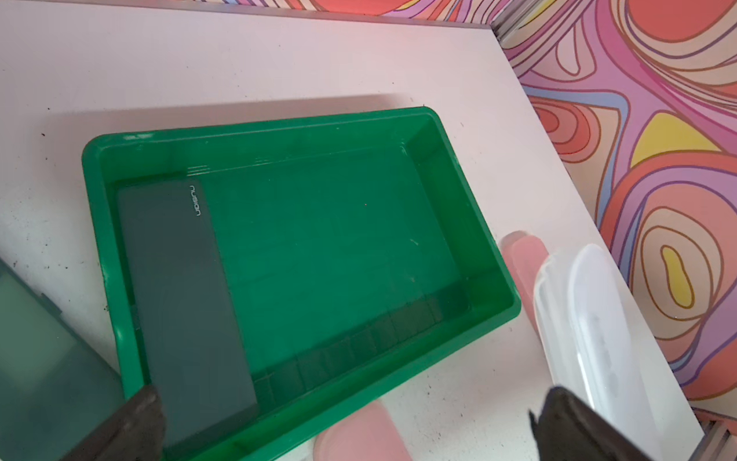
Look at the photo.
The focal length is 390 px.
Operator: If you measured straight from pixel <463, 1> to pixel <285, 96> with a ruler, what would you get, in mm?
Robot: A string stretched from pixel <463, 1> to pixel <285, 96> would measure 421 millimetres.
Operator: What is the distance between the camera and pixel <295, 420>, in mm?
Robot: Looking through the camera, pixel <295, 420> is about 304 millimetres away.
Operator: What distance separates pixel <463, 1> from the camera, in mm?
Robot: The z-distance from the camera to pixel <463, 1> is 671 millimetres.
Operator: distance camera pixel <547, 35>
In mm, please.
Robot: Pixel <547, 35> sits 720 millimetres from the camera.
